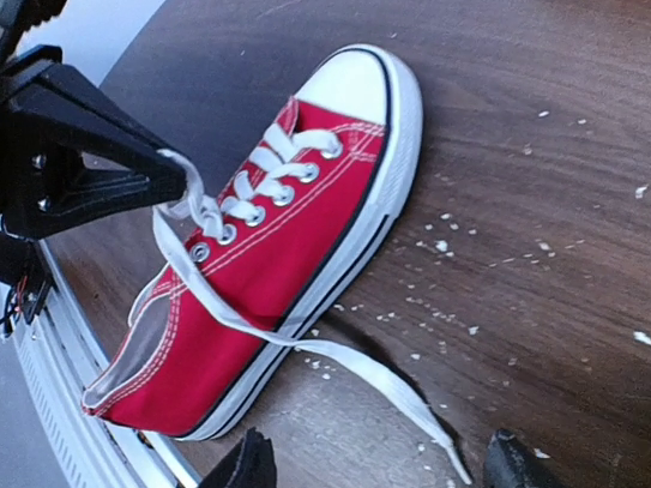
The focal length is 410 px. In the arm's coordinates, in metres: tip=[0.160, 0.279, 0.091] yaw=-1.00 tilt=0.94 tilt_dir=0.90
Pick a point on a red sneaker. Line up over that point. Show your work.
Red sneaker: pixel (312, 204)
Spot straight below the gripper: (453, 435)
Gap right in the picture ≈ -0.045 m
Gap up in the picture ≈ 0.100 m
Picture right, in the arm's axes = (cos(yaw), sin(yaw)) = (cos(-1.00), sin(-1.00)) = (0.540, -0.841)
Picture up, in the arm's axes = (-sin(yaw), cos(yaw)) = (0.841, 0.540)
Move = gap right · picture right + gap up · picture up = -0.045 · (0.540, -0.841) + 0.100 · (0.841, 0.540) = (0.060, 0.092) m
Goal = tip + move = (0.160, 0.279) + (0.060, 0.092) = (0.220, 0.371) m
Distance to move = √(0.060² + 0.092²) = 0.110 m
Lined up to begin with (within 0.02 m)? 0.110 ≥ 0.02, so no
